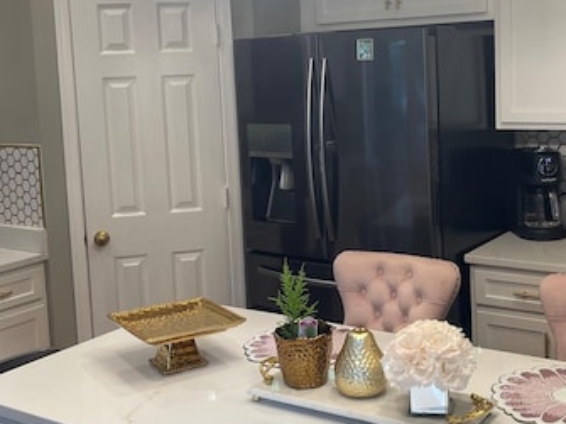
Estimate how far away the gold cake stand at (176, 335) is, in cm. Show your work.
Opposite edges: (109, 316), (245, 320)
Physical span ≈ 35.8 cm
Span in pixels = √((245 - 109)² + (320 - 316)²) = 136 px
Focal length ≈ 820 px
Distance = focal length · physical span / span in pixels = 820 · 35.8 / 136 = 215.9 cm
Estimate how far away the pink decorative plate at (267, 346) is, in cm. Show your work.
Opposite edges: (243, 346), (342, 342)
Physical span ≈ 27.3 cm
Span in pixels = √((342 - 243)² + (346 - 342)²) = 99 px
Distance = focal length · physical span / span in pixels = 820 · 27.3 / 99 = 226.1 cm
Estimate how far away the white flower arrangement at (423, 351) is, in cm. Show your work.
Opposite edges: (382, 356), (475, 356)
Physical span ≈ 18.3 cm
Span in pixels = 475 - 382 = 93 px
Distance = focal length · physical span / span in pixels = 820 · 18.3 / 93 = 161.4 cm
